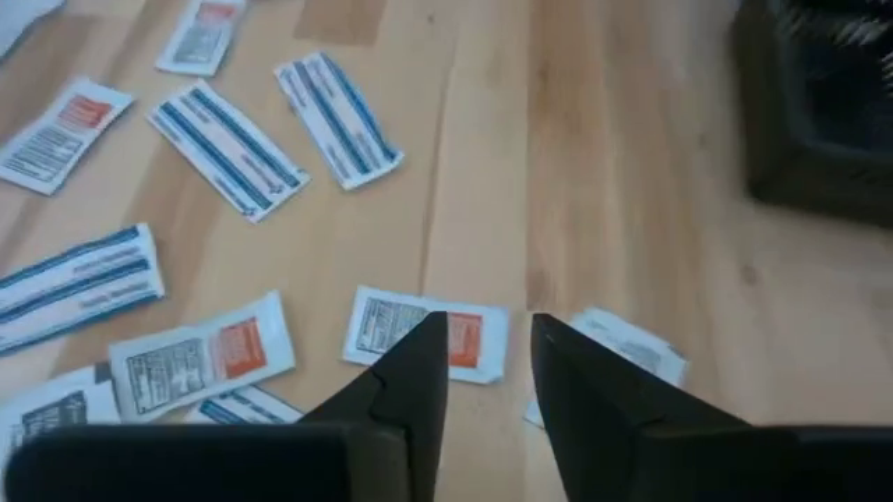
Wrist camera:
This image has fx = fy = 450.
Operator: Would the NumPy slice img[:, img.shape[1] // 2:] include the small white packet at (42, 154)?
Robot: no
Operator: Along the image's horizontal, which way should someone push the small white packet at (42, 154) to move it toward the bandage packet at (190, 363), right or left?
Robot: right
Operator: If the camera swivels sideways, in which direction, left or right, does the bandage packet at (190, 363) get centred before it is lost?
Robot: left
